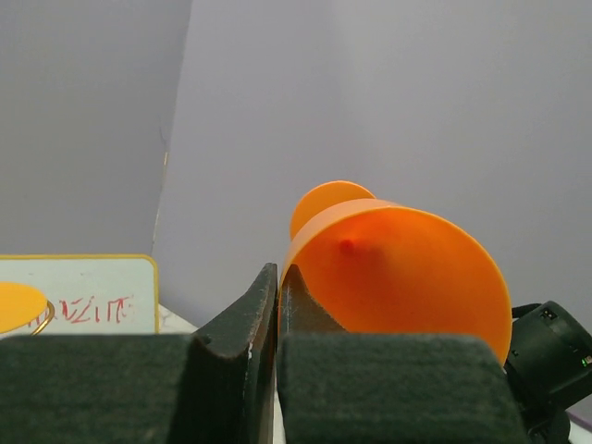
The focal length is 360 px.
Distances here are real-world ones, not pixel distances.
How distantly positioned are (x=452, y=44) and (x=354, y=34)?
0.16 meters

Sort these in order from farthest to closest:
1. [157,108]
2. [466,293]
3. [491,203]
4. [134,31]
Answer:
1. [157,108]
2. [134,31]
3. [491,203]
4. [466,293]

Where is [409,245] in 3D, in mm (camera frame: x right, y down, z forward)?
(49, 8, 160)

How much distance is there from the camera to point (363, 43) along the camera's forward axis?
0.60 meters

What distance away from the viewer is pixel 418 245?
0.511 feet

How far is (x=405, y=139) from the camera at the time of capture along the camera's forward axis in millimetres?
605

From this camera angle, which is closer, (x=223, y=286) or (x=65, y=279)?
(x=65, y=279)

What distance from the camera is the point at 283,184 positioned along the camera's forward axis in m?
0.73

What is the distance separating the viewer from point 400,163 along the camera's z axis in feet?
2.02

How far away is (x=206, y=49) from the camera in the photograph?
75.1cm

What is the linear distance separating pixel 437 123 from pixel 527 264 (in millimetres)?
264

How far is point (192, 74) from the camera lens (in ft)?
2.55

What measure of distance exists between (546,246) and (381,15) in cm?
44.7

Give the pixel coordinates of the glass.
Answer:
[407,277]

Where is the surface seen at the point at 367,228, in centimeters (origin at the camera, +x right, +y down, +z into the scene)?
(3.3, 0.1, 17.6)

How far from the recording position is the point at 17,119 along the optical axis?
556 mm

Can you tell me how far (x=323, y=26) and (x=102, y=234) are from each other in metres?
0.62
